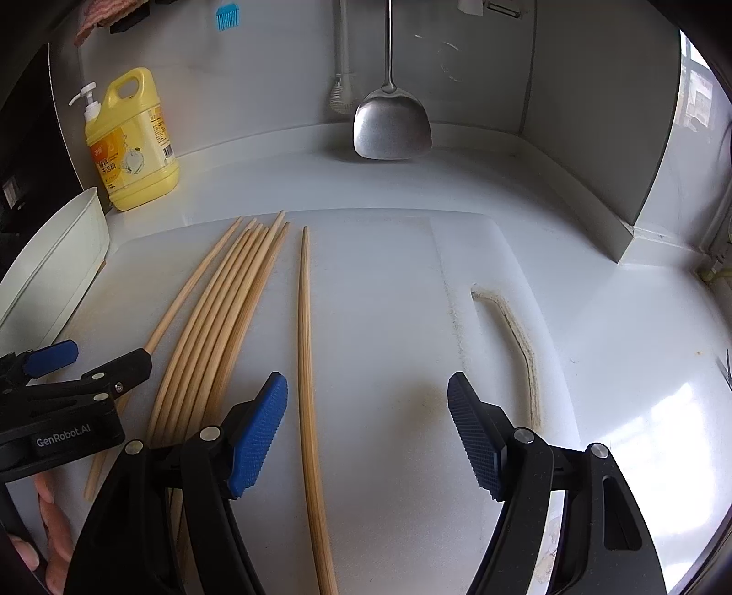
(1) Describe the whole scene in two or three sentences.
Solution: Several long wooden sticks, which look like chopsticks, lie on a white cutting board on a pale countertop, with one set apart from the rest. Behind the board are a yellow pump bottle and a metal spatula hanging by the wall. Black gripper jaws with blue pads reach in from the bottom, and part of another gripper is visible at the left.
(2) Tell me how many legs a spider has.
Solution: A spider has eight legs.
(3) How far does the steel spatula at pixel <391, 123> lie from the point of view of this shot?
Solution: 0.280 metres
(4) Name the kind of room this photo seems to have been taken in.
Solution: A kitchen
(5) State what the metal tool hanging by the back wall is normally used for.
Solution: Stirring and turning food while cooking
